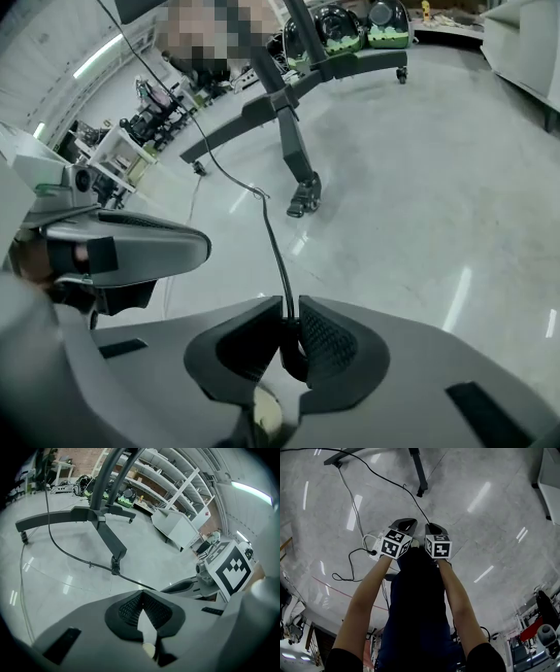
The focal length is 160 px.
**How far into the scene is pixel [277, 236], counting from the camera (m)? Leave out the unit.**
0.285

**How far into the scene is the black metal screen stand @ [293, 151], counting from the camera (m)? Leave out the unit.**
0.185

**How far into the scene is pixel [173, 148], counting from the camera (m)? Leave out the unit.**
1.533

